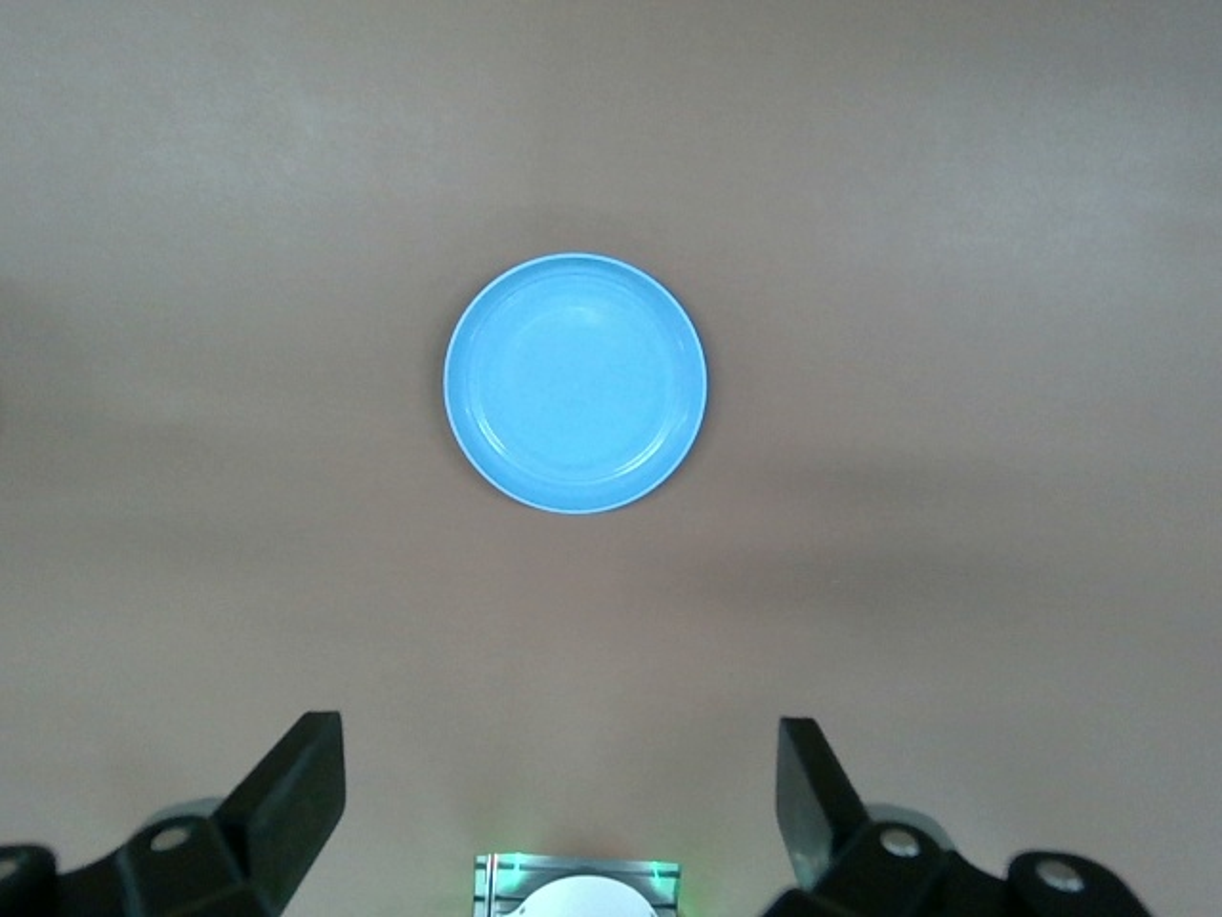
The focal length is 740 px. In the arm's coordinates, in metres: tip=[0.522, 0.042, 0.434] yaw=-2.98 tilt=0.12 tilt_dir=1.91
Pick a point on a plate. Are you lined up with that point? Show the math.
Plate: pixel (575, 362)
Going straight down, the gripper lands at: (584, 410)
Error right in the picture ≈ -0.006 m
Error up in the picture ≈ 0.038 m
Picture right, in the arm's axes = (cos(yaw), sin(yaw)) = (cos(-2.98), sin(-2.98)) = (-0.987, -0.161)
Picture up, in the arm's axes = (-sin(yaw), cos(yaw)) = (0.161, -0.987)
Move = error right * picture right + error up * picture up = -0.006 * (-0.987, -0.161) + 0.038 * (0.161, -0.987) = (0.012, -0.037) m
Target = tip + move = (0.522, 0.042) + (0.012, -0.037) = (0.534, 0.005) m
Distance to move = sqrt(0.012^2 + (-0.037)^2) = 0.039 m
Lined up (within 0.02 m)? 0.039 >= 0.02, so no
